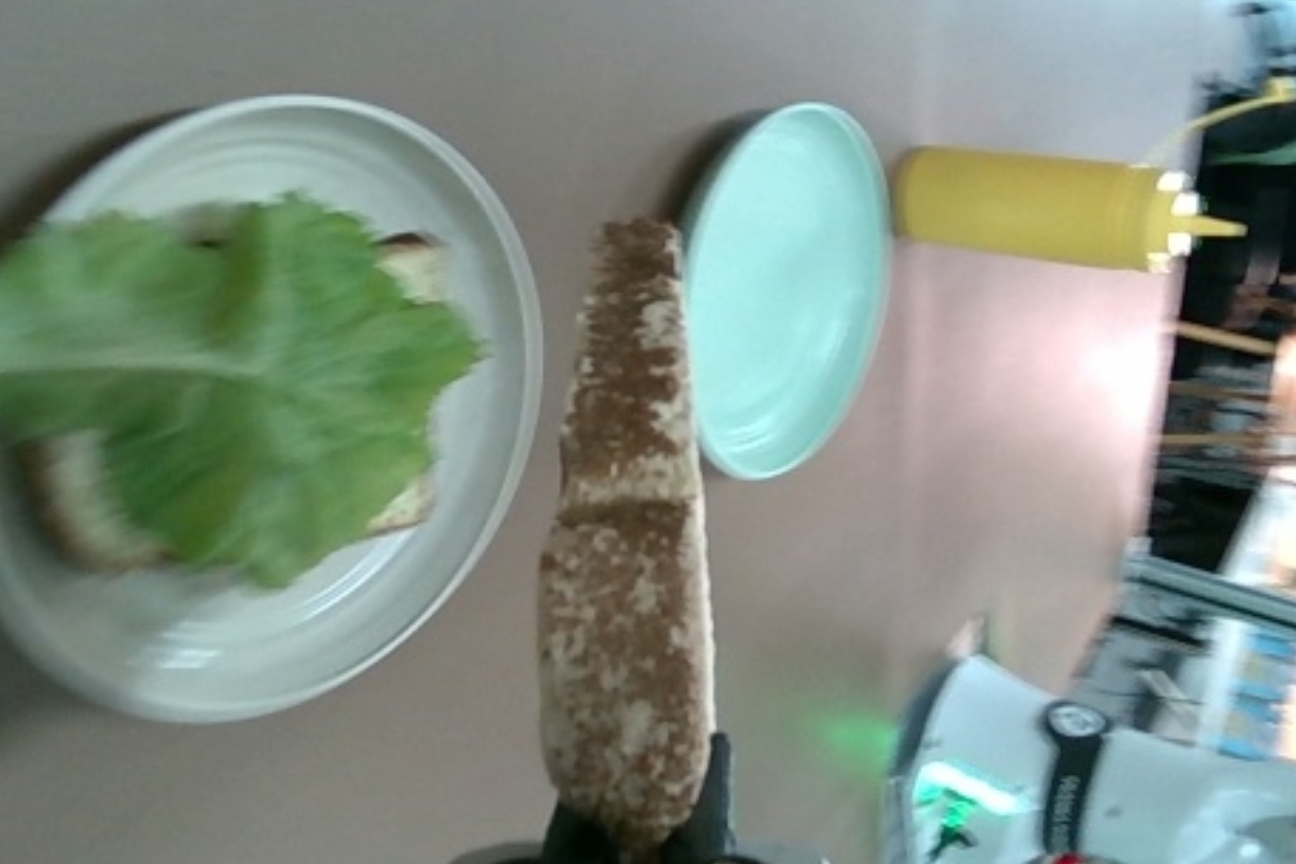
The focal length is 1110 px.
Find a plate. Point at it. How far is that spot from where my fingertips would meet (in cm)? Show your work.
Where the fingertips would meet: at (653, 797), depth ≈ 16.4 cm
Plate: at (785, 220), depth ≈ 61.5 cm
Ahead = object depth − fingertip depth = 61.5 − 16.4 = 45.1 cm
Right of the fingertips ≈ 4.6 cm
Down from the fingertips ≈ -15.2 cm
Total distance = √(ahead² + right² + down²) = √(45.1² + 4.6² + (-15.2)²) = 47.8 cm
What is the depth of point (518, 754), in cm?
51.9
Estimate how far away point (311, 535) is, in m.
0.33
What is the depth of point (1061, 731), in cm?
94.0
